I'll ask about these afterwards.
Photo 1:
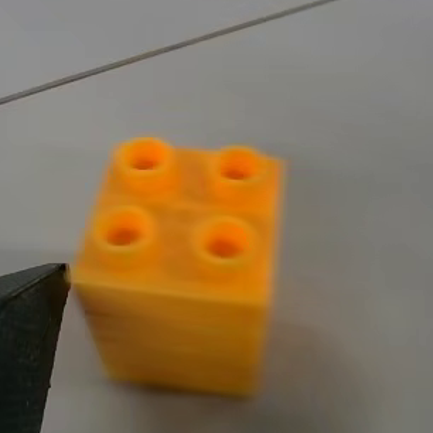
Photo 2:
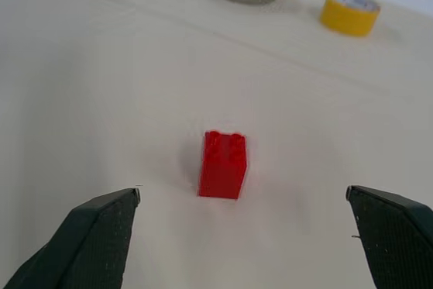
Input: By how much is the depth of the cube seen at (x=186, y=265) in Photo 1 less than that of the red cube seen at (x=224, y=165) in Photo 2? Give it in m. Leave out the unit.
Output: 0.106
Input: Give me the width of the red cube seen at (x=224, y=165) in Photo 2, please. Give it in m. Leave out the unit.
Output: 0.029
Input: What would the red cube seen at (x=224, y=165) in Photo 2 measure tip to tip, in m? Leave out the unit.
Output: 0.046
